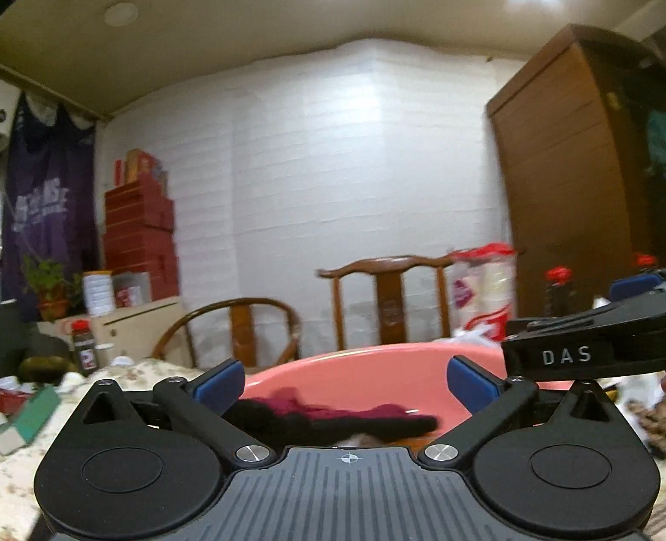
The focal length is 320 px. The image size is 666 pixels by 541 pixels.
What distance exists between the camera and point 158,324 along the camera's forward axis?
1.239 metres

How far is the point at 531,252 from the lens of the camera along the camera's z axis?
135.5cm

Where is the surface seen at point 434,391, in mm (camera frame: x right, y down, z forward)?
(126, 150, 365)

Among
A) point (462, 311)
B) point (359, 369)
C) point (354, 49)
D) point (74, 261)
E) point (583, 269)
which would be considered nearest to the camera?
point (359, 369)

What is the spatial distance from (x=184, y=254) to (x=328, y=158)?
884 millimetres

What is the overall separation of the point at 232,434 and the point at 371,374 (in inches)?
13.93

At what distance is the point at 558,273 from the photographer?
555mm

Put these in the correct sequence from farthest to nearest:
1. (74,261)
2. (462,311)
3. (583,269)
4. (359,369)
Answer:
(74,261), (583,269), (462,311), (359,369)

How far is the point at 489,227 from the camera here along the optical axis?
150.6cm

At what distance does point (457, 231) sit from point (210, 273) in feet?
4.125

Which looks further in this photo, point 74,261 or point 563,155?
point 74,261

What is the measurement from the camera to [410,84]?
1.445 metres

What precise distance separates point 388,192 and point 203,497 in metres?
1.501

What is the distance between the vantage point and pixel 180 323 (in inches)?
51.66

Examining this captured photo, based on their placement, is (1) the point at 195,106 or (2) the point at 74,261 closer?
(2) the point at 74,261

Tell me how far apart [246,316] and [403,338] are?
738 mm

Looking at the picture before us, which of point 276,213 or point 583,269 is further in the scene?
point 276,213

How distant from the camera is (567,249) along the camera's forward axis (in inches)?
41.88

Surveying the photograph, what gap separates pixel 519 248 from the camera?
144.5cm

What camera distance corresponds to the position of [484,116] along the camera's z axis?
4.946 feet

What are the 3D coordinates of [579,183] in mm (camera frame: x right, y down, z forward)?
(917, -339, 912)

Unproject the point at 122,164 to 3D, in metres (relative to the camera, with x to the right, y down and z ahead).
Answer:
(-1.000, -0.510, 1.225)

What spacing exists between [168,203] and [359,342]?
47.44 inches
